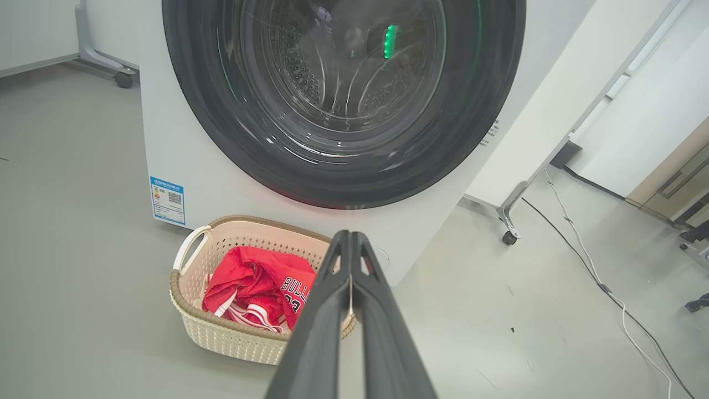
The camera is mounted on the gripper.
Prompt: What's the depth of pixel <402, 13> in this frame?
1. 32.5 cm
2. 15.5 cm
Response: 1.

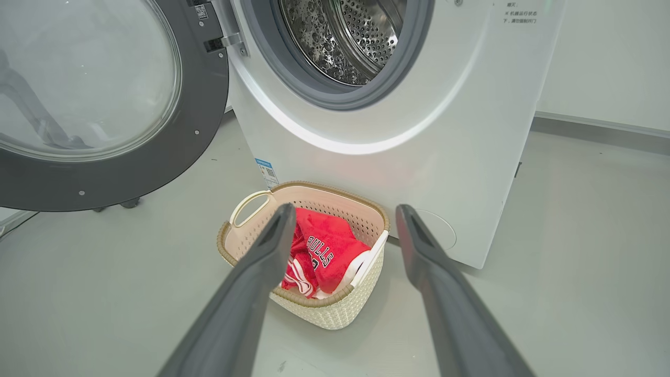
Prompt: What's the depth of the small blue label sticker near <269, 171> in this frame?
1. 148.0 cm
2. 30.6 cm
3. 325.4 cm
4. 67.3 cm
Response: 4.

